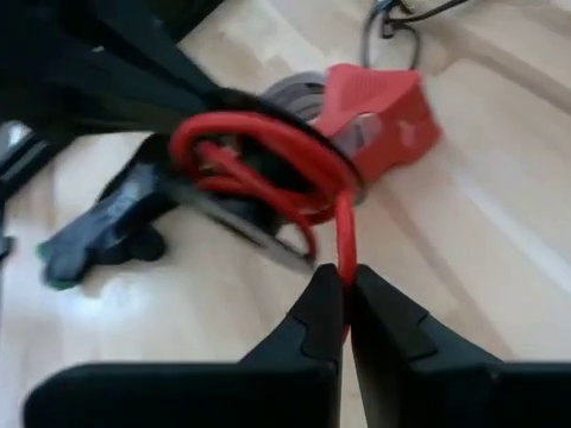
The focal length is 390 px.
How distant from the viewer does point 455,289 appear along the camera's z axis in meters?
0.207

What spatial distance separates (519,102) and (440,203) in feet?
0.268

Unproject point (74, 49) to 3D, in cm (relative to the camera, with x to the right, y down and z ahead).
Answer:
(-6.8, -5.3, 12.8)

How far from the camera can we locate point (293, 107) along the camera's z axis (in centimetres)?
29.5

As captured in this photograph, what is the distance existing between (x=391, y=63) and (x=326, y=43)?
0.082m

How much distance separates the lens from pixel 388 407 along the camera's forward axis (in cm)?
7.0

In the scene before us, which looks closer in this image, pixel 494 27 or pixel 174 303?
pixel 494 27

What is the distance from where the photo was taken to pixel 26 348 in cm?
39.5

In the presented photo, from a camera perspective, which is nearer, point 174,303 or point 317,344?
point 317,344

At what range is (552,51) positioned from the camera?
0.232m

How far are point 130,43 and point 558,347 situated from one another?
222 mm

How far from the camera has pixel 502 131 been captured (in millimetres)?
229

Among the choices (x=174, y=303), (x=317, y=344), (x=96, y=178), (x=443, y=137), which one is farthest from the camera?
(x=96, y=178)

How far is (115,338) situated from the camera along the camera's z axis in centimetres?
33.4

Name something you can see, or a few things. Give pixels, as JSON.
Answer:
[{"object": "red cord", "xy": [345, 264]}]

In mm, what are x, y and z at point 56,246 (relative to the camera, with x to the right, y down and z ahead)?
(-228, 33, 399)

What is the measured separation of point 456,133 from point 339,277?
0.196 m

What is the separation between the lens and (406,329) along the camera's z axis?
66mm
